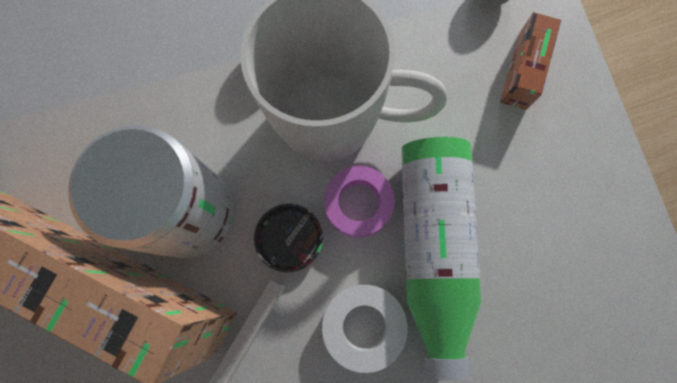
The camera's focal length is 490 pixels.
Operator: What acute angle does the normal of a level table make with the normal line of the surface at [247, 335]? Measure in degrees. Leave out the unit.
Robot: 0
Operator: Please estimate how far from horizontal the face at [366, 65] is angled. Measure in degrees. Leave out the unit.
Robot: 85
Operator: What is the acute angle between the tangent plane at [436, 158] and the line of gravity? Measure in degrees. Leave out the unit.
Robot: 79
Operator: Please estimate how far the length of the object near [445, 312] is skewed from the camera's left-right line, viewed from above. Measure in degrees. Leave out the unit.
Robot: 89
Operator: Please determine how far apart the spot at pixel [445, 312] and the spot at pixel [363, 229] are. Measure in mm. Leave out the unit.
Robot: 84
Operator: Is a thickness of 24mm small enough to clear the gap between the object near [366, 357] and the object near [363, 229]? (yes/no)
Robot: Yes
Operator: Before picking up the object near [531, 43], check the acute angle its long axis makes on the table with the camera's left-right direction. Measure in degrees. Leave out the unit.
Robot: 72
